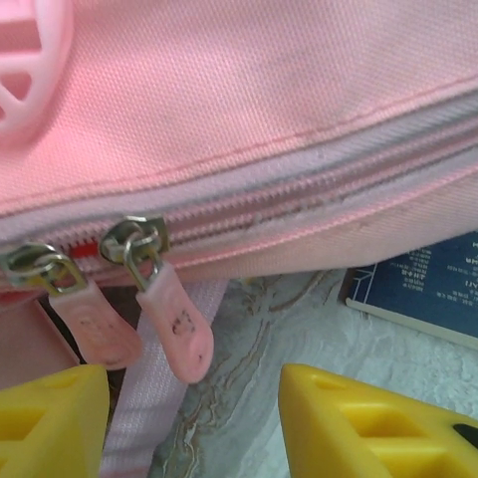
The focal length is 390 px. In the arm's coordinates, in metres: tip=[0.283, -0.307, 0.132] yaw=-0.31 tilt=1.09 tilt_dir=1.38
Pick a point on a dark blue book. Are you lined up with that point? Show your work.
Dark blue book: at (439, 289)
Going straight down, the gripper lands at: (245, 454)
Offset right in the picture ≈ 0.105 m
Offset up in the picture ≈ 0.069 m
Picture right, in the arm's axes = (cos(yaw), sin(yaw)) = (cos(-0.31), sin(-0.31)) = (0.952, -0.305)
Picture up, in the arm's axes = (-sin(yaw), cos(yaw)) = (0.305, 0.952)
Move = offset right × picture right + offset up × picture up = 0.105 × (0.952, -0.305) + 0.069 × (0.305, 0.952) = (0.121, 0.034) m
Target = tip + move = (0.283, -0.307) + (0.121, 0.034) = (0.404, -0.273) m
Length of the move = √(0.121² + 0.034²) = 0.126 m
Lined up (within 0.02 m)? 0.126 ≥ 0.02, so no
